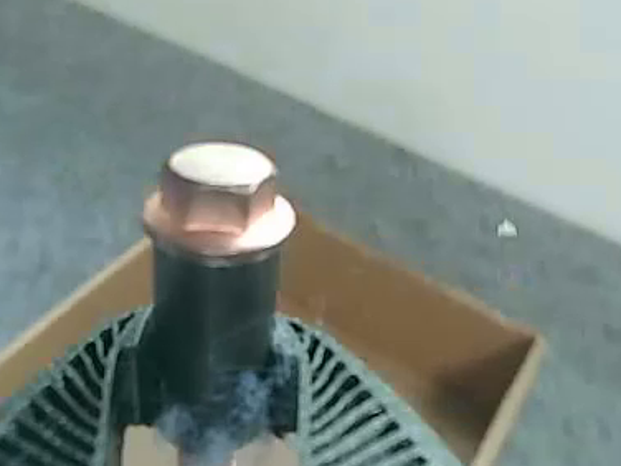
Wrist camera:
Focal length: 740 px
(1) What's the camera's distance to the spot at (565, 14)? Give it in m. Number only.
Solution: 0.376
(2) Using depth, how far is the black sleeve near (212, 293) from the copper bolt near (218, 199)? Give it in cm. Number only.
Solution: 1.2
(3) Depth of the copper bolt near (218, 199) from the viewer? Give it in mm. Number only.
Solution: 92
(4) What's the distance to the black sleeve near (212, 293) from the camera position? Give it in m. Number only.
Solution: 0.095
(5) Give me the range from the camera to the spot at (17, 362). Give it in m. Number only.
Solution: 0.250
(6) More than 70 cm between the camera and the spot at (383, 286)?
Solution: No
